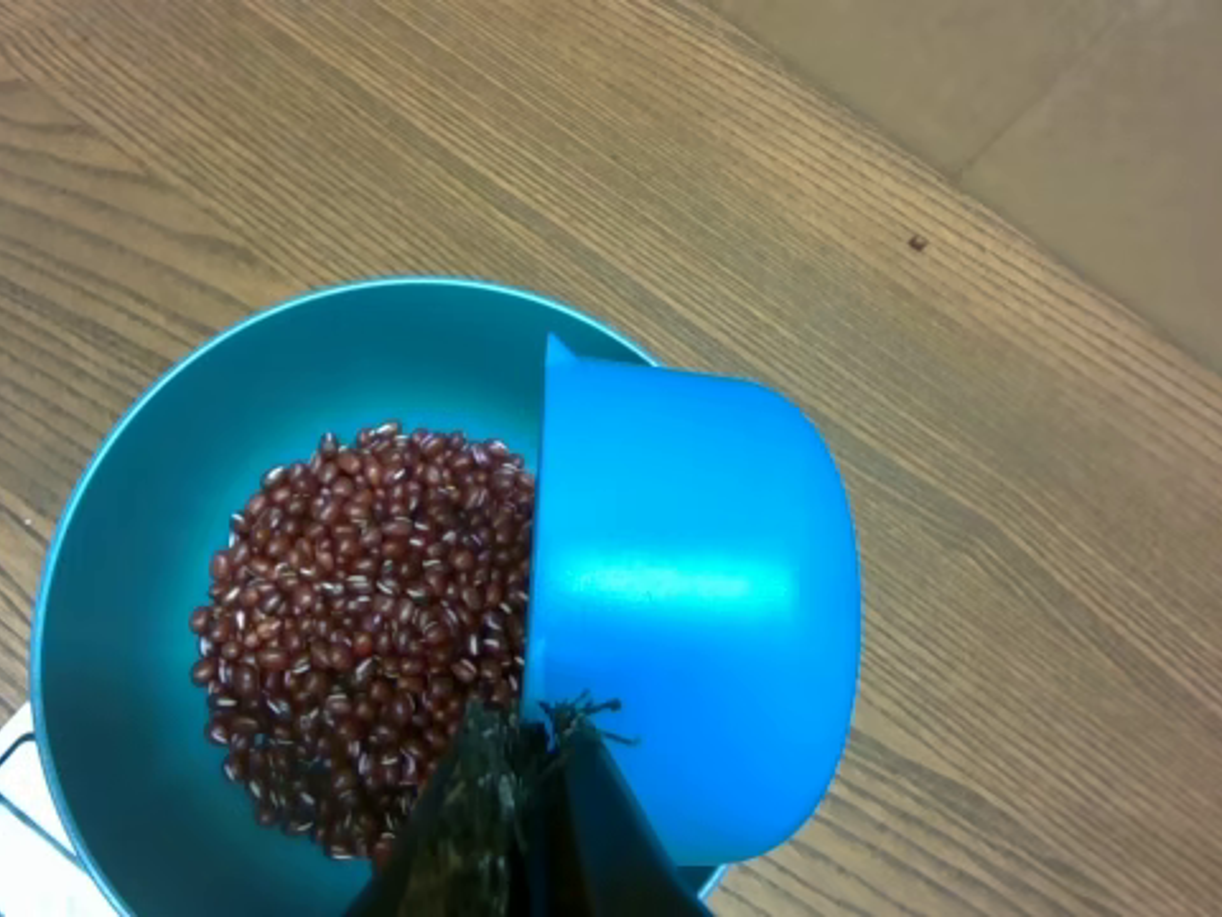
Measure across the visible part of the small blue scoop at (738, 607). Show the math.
Actual size: about 4.5 cm
Edge pixels: (532, 594), (860, 616)
Size in the image = sqrt((860 - 532)^2 + (616 - 594)^2) = 329 px
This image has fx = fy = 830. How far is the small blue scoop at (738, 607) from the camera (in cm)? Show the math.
Depth = focal length * actual size / size in the image = 830 * 4.5 / 329 = 11.4 cm
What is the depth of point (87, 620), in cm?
18.2
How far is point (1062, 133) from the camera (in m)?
0.361
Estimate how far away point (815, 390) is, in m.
0.345
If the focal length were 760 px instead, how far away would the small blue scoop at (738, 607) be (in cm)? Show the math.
Depth = focal length * actual size / size in the image = 760 * 4.5 / 329 = 10.4 cm
